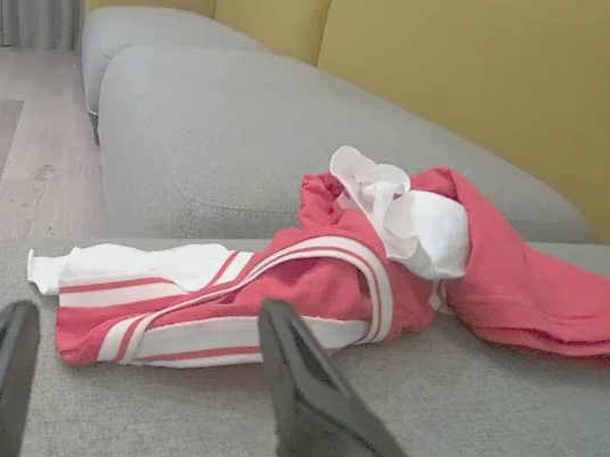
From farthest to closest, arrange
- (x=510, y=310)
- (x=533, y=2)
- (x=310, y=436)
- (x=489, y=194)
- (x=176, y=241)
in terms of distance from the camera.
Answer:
(x=533, y=2), (x=489, y=194), (x=176, y=241), (x=510, y=310), (x=310, y=436)

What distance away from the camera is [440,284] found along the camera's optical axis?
351 millimetres

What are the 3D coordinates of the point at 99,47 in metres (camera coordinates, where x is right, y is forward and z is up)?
(-0.642, 1.738, 0.584)

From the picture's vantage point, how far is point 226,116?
2.753 feet

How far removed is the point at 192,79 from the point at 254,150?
0.40 meters

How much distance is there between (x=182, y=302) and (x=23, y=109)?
199.3 cm

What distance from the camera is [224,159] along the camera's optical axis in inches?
27.23

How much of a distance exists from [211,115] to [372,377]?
617 millimetres

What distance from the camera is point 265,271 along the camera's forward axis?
28.1 cm

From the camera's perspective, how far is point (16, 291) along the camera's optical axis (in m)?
0.30

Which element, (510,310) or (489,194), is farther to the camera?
(489,194)

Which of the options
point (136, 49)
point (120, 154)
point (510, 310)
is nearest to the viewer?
point (510, 310)

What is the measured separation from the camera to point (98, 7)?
2571 millimetres

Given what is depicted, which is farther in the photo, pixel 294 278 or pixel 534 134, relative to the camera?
pixel 534 134

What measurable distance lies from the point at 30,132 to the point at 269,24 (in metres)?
0.89

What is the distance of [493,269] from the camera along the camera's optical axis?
13.56 inches

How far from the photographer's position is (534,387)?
12.75 inches

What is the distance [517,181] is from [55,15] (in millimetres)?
3129

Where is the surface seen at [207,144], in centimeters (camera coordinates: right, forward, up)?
(-12.4, 73.3, 11.0)

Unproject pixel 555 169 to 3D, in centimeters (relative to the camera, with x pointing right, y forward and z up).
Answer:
(34.7, 93.4, 8.1)

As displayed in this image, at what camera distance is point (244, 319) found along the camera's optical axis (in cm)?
24.8

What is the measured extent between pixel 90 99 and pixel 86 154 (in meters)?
0.23

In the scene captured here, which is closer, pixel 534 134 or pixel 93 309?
pixel 93 309
